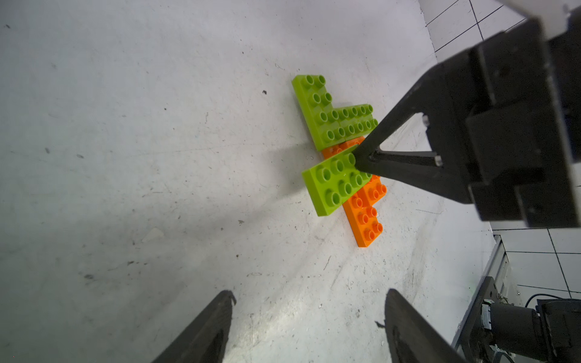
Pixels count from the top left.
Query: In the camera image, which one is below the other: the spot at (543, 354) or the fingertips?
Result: The spot at (543, 354).
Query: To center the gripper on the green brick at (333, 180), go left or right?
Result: Right!
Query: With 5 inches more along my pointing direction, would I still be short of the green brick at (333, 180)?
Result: No.
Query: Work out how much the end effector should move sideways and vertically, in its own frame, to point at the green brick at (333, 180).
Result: 1.0 inches to the right, 1.0 inches up.
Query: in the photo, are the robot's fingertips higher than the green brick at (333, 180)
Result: No.
